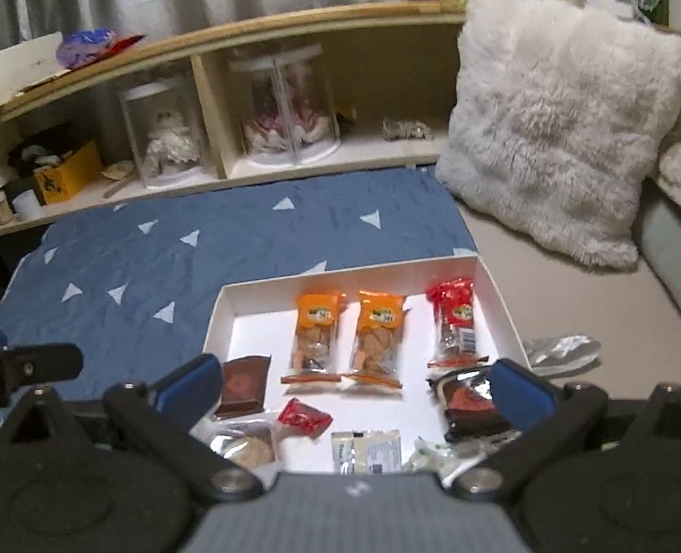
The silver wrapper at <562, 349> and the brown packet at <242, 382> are 36 cm apart.
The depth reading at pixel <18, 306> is 55 cm.
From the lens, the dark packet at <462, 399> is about 36 cm away.
